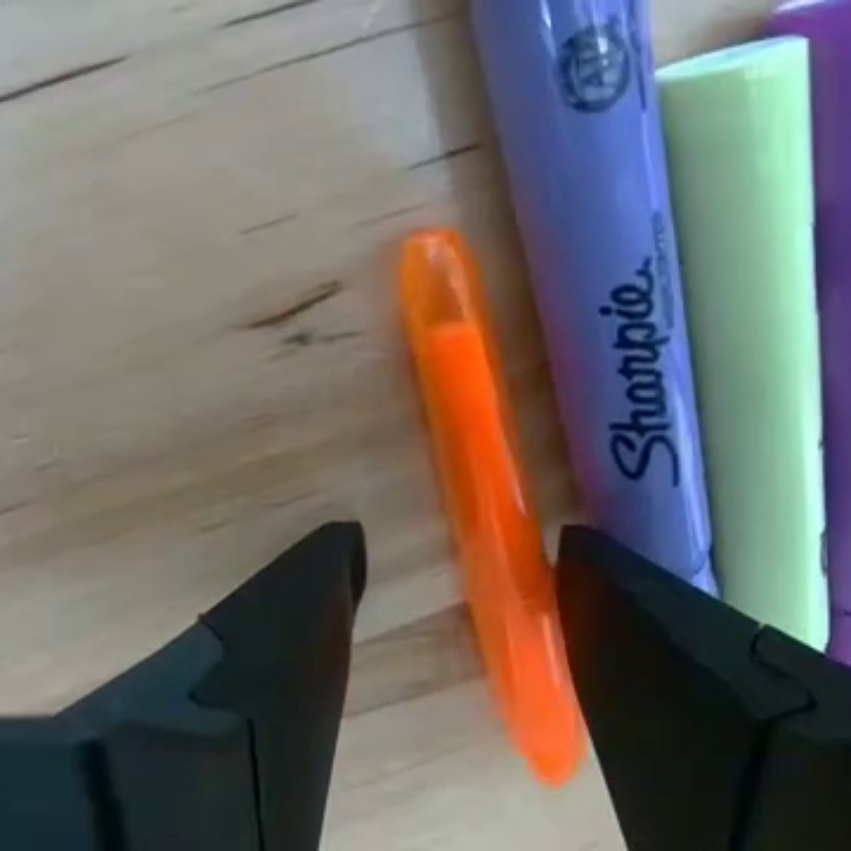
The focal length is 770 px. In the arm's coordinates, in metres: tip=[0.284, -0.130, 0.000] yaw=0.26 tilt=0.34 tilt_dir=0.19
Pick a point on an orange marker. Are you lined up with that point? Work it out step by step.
Orange marker: at (497, 533)
Where the gripper would land: (465, 567)
Offset right in the picture ~ 0.001 m
Offset up in the picture ~ 0.009 m
Picture right, in the arm's axes = (cos(yaw), sin(yaw)) = (cos(0.26), sin(0.26)) = (0.966, 0.257)
Picture up, in the arm's axes = (-sin(yaw), cos(yaw)) = (-0.257, 0.966)
Move = offset right * picture right + offset up * picture up = 0.001 * (0.966, 0.257) + 0.009 * (-0.257, 0.966) = (-0.001, 0.009) m
Target = tip + move = (0.284, -0.130) + (-0.001, 0.009) = (0.283, -0.121) m
Length of the move = sqrt((-0.001)**2 + 0.009**2) = 0.009 m
Lined up (within 0.02 m)? 0.009 < 0.02, so yes
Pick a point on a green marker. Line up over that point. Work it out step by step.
Green marker: at (733, 91)
Where the gripper would land: (465, 567)
Offset right in the picture ~ 0.025 m
Offset up in the picture ~ 0.063 m
Picture right, in the arm's axes = (cos(yaw), sin(yaw)) = (cos(0.26), sin(0.26)) = (0.966, 0.257)
Picture up, in the arm's axes = (-sin(yaw), cos(yaw)) = (-0.257, 0.966)
Move = offset right * picture right + offset up * picture up = 0.025 * (0.966, 0.257) + 0.063 * (-0.257, 0.966) = (0.008, 0.067) m
Target = tip + move = (0.284, -0.130) + (0.008, 0.067) = (0.292, -0.063) m
Length of the move = sqrt(0.008**2 + 0.067**2) = 0.067 m
Lined up before moving (within 0.02 m)? 0.067 >= 0.02, so no
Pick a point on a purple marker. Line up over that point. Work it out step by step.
Purple marker: at (566, 50)
Where the gripper would land: (465, 567)
Offset right in the picture ~ 0.004 m
Offset up in the picture ~ 0.066 m
Picture right, in the arm's axes = (cos(yaw), sin(yaw)) = (cos(0.26), sin(0.26)) = (0.966, 0.257)
Picture up, in the arm's axes = (-sin(yaw), cos(yaw)) = (-0.257, 0.966)
Move = offset right * picture right + offset up * picture up = 0.004 * (0.966, 0.257) + 0.066 * (-0.257, 0.966) = (-0.013, 0.065) m
Target = tip + move = (0.284, -0.130) + (-0.013, 0.065) = (0.271, -0.065) m
Length of the move = sqrt((-0.013)**2 + 0.065**2) = 0.066 m
Lined up before moving (within 0.02 m)? 0.066 >= 0.02, so no
